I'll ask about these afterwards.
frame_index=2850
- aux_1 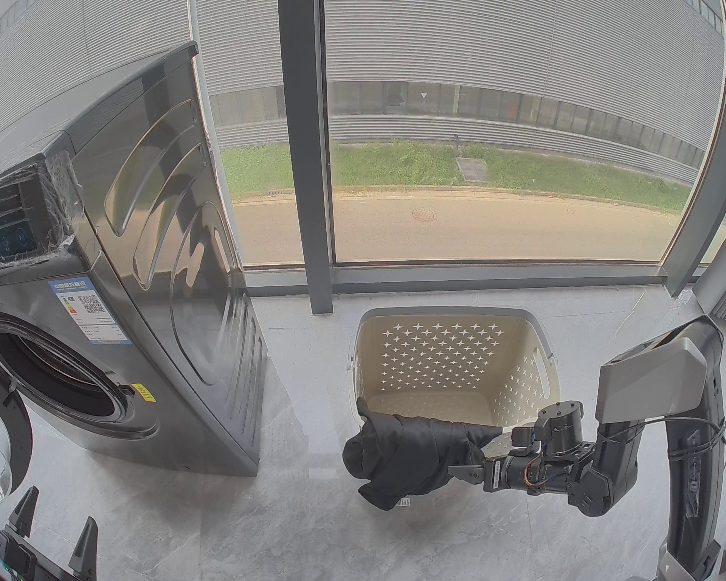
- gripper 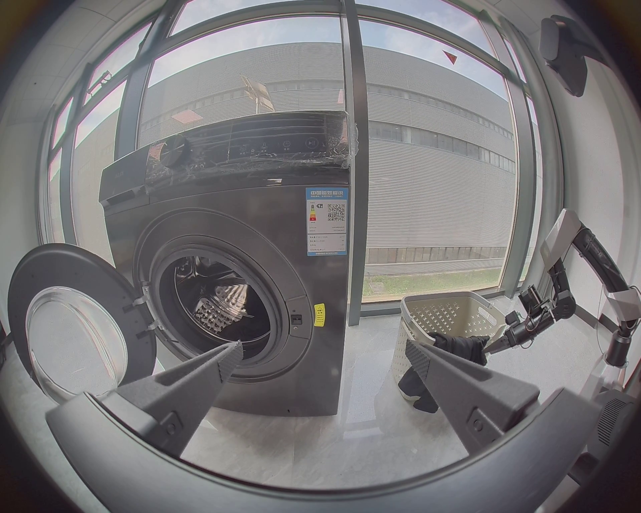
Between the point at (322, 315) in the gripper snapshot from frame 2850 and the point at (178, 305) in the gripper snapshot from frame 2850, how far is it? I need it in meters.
About 0.406 m apart.

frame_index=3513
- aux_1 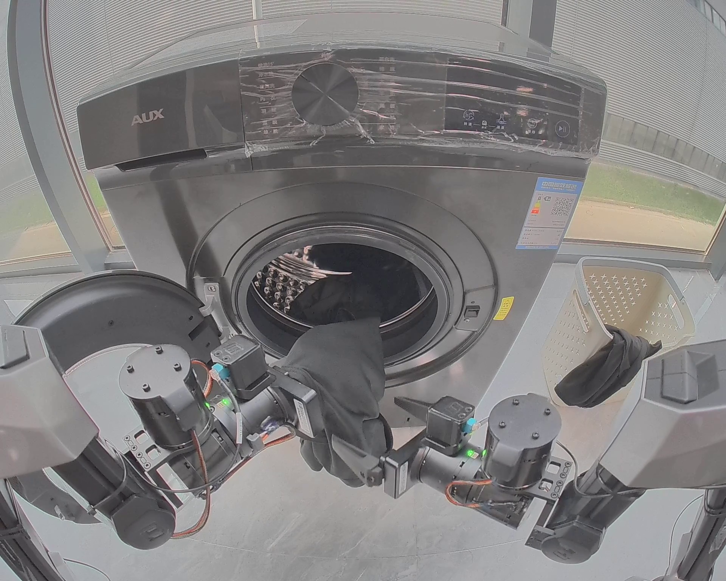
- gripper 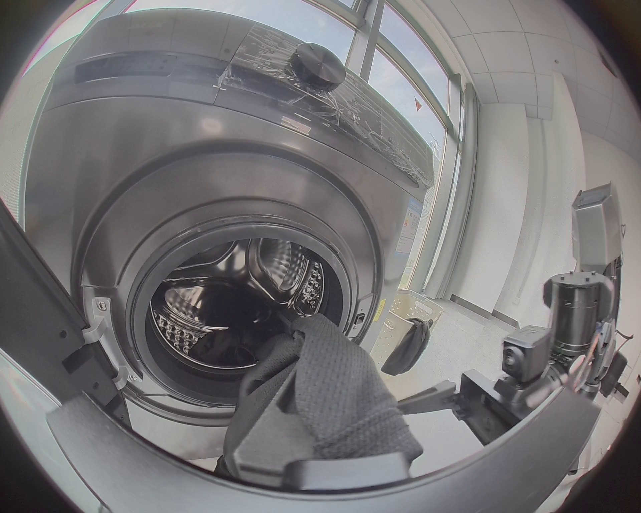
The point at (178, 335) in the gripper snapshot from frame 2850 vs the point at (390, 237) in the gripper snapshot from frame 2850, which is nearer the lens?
That would be the point at (178, 335) in the gripper snapshot from frame 2850.

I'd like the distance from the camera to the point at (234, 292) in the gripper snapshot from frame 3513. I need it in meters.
It's 0.480 m away.

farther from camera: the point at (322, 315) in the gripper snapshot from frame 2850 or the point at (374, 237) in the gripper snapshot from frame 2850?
The point at (374, 237) in the gripper snapshot from frame 2850 is deeper.

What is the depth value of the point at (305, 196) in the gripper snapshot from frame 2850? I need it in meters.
Approximately 0.261 m.

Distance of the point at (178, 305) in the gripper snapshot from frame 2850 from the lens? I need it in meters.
0.393 m or so.

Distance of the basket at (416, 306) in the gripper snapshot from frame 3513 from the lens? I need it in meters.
Approximately 0.891 m.

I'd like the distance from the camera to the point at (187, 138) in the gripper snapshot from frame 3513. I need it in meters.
Roughly 0.103 m.

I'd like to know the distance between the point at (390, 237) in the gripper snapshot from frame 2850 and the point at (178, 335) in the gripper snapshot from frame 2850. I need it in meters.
approx 1.039 m

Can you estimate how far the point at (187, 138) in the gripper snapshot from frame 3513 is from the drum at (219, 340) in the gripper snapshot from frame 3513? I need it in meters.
About 0.456 m.

